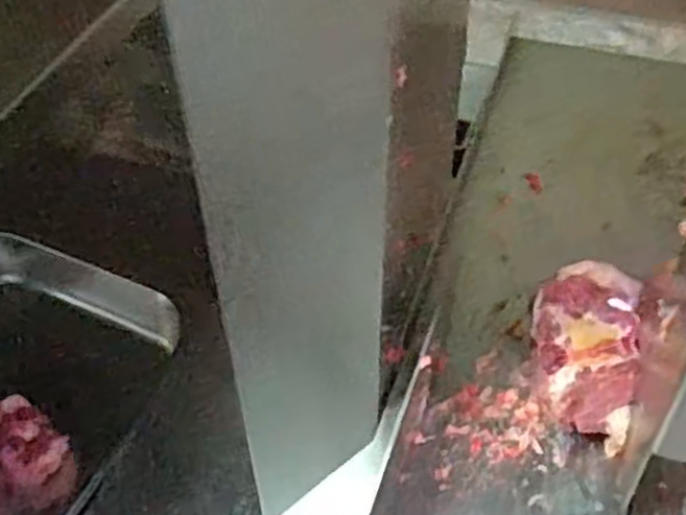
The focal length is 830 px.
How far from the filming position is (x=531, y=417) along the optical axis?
13.85 inches

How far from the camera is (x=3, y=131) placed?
0.849 m

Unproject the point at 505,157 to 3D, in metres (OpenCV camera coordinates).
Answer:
(0.090, -0.055, 0.459)

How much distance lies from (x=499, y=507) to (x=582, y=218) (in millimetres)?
174

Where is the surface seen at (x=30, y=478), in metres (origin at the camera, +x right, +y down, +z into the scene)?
(-0.272, 0.193, 0.714)

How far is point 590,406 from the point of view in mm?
333

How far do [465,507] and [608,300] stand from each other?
10.5cm

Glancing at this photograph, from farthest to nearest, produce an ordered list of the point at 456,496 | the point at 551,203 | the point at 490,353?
the point at 551,203
the point at 490,353
the point at 456,496

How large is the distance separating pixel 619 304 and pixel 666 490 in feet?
0.252

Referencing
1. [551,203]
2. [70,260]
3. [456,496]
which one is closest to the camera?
[456,496]

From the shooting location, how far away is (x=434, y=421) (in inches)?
13.91

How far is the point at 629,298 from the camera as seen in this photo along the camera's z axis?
0.361m

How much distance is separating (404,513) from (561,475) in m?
0.067

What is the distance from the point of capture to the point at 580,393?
0.335 metres

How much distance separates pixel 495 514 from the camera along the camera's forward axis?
32.5cm

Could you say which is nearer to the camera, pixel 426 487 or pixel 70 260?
pixel 426 487

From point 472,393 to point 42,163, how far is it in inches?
25.63

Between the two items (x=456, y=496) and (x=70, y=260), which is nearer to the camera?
(x=456, y=496)

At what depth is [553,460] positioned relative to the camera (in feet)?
1.119

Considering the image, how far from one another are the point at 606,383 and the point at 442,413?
2.70 inches

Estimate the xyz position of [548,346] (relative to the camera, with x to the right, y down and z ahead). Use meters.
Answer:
(0.086, 0.037, 0.346)

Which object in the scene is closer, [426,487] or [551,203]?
[426,487]

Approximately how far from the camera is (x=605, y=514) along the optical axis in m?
0.324
